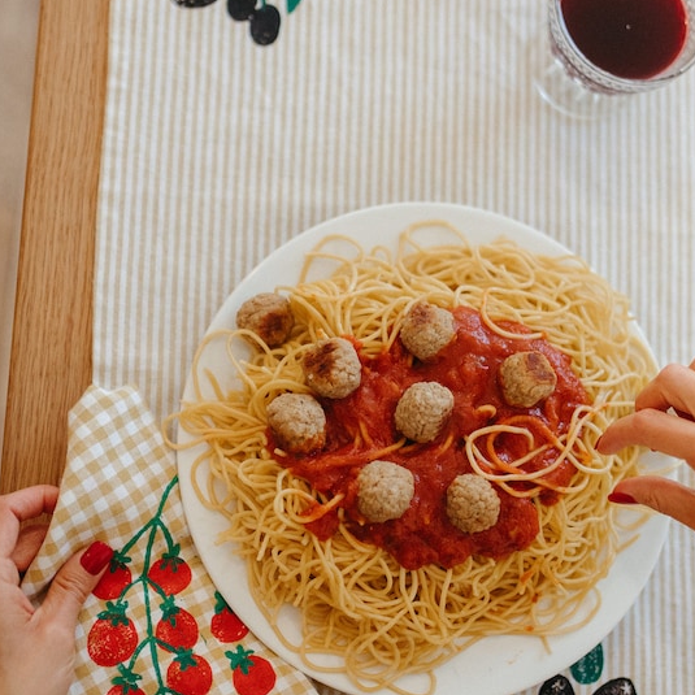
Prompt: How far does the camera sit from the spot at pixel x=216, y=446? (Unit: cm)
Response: 73.5 cm

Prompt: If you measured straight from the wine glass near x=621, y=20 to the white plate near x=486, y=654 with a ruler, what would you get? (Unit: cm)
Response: 35.4 cm

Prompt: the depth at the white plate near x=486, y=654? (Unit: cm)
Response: 73.0 cm

